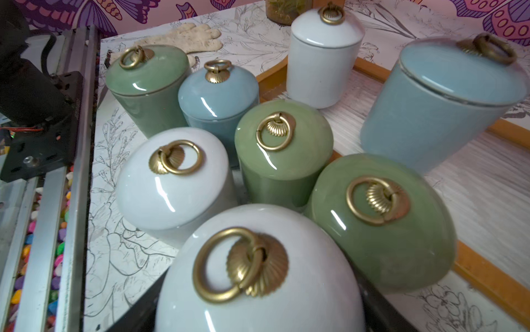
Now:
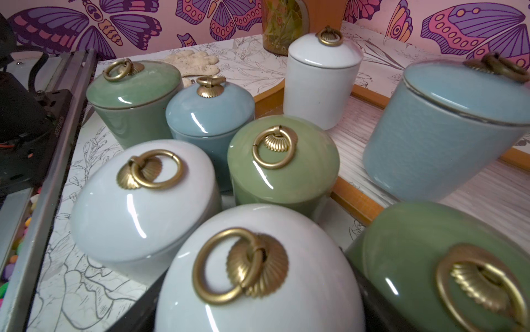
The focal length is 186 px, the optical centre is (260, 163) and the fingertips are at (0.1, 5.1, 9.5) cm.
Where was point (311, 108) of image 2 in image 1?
[312, 86]
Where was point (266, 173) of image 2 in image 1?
[268, 154]
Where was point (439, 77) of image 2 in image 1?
[431, 59]
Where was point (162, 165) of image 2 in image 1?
[184, 153]
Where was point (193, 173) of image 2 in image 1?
[210, 160]
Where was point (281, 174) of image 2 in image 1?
[282, 156]
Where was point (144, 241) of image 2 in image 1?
[174, 215]
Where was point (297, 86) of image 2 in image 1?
[300, 65]
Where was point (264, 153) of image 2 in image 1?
[266, 137]
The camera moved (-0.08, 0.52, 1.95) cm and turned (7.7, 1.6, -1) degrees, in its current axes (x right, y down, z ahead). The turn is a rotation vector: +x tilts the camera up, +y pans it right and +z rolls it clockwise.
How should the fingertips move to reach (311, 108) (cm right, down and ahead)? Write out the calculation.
In image 1: (312, 86)
Lens distortion: small
Corrected for the turn = (312, 86) rotated by (-7.7, -1.6, 1) degrees = (305, 115)
Shift in y = 115 - 108 = 7 px, too small to triangulate
Estimated depth ≈ 20.3 cm
Right of the camera ≈ 5.6 cm
Down from the camera ≈ -5.6 cm
Offset = (right, down, depth) - fingertips = (5.6, -5.6, 20.3) - (0.1, 5.1, 9.5) = (5.5, -10.7, 10.8) cm
Between the fingers? no
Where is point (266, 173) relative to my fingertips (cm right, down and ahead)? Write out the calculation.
In image 1: (268, 154)
Lens distortion: small
Corrected for the turn = (268, 154) rotated by (-7.7, -1.6, 1) degrees = (263, 179)
Shift in y = 179 - 173 = 6 px, too small to triangulate
Estimated depth ≈ 10.6 cm
Right of the camera = (x - centre x) × depth / focal length = (266 - 260) × 10.6 / 186 = 0.3 cm
Down from the camera = (y - centre y) × depth / focal length = (173 - 163) × 10.6 / 186 = 0.6 cm
Offset = (right, down, depth) - fingertips = (0.3, 0.6, 10.6) - (0.1, 5.1, 9.5) = (0.2, -4.5, 1.1) cm
Between the fingers? no
